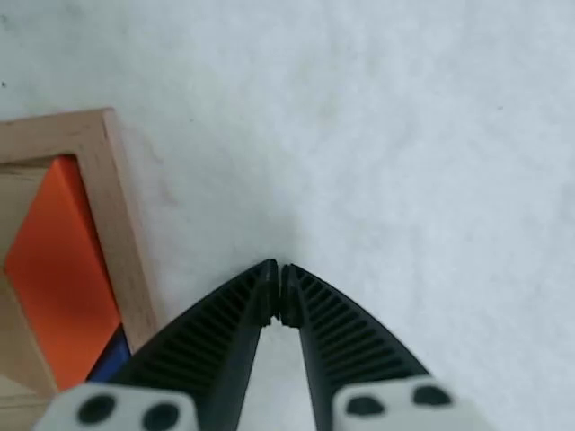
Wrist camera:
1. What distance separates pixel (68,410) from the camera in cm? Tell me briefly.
The z-distance from the camera to pixel (68,410) is 6.7 centimetres.
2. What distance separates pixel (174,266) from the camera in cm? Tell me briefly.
The z-distance from the camera to pixel (174,266) is 11.9 centimetres.
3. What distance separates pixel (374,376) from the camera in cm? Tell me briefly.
The z-distance from the camera to pixel (374,376) is 8.0 centimetres.
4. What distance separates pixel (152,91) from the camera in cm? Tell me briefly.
The z-distance from the camera to pixel (152,91) is 10.3 centimetres.
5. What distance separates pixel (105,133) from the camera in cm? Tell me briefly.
The z-distance from the camera to pixel (105,133) is 10.0 centimetres.
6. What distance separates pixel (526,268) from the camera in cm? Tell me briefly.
The z-distance from the camera to pixel (526,268) is 12.3 centimetres.
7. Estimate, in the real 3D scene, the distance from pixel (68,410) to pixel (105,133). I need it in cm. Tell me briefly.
Pixel (68,410) and pixel (105,133) sit about 6.3 centimetres from each other.
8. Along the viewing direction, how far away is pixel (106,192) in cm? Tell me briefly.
From the lens, pixel (106,192) is about 10.4 centimetres away.
